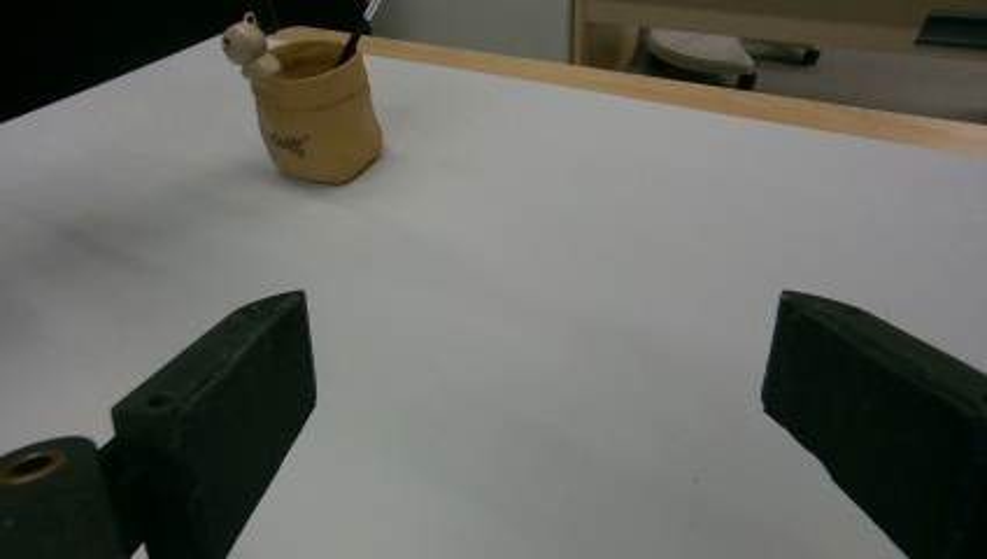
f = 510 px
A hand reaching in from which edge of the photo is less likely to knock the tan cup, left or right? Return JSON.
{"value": "right"}
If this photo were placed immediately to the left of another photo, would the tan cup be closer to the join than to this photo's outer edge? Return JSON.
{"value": "no"}
